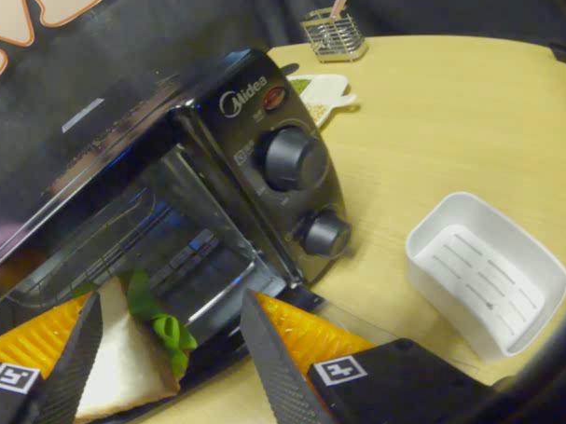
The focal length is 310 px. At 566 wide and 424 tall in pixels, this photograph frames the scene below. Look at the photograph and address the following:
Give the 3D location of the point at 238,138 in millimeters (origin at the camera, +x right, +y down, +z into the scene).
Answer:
(-18, -36, 127)

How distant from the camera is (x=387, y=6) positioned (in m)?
0.67

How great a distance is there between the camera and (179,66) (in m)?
0.53

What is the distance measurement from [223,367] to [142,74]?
1.875 ft

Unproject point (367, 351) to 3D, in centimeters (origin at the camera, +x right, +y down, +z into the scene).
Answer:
(3.2, 5.2, 8.9)

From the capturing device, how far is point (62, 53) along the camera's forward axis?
0.36 m

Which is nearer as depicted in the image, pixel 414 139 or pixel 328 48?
pixel 414 139

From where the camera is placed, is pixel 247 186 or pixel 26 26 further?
pixel 26 26

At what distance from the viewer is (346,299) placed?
0.23 m

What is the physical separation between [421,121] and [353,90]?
13.8 centimetres

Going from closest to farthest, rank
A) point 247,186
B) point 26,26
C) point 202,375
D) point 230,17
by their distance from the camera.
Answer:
point 247,186 < point 202,375 < point 26,26 < point 230,17

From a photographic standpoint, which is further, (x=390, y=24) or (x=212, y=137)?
(x=390, y=24)

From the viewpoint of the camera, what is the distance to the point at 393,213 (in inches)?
10.63

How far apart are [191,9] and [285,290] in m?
0.64

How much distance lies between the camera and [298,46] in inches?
24.79

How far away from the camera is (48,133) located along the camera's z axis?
1.348 feet

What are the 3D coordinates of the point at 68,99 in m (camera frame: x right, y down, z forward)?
(-0.371, -0.232, 0.411)

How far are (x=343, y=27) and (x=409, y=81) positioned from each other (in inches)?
6.79

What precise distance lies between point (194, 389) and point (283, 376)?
0.574 feet

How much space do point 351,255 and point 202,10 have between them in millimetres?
627

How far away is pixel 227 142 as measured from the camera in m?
0.12

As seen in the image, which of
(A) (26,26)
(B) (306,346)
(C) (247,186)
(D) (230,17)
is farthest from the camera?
(D) (230,17)

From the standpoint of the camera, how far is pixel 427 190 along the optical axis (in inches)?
10.67
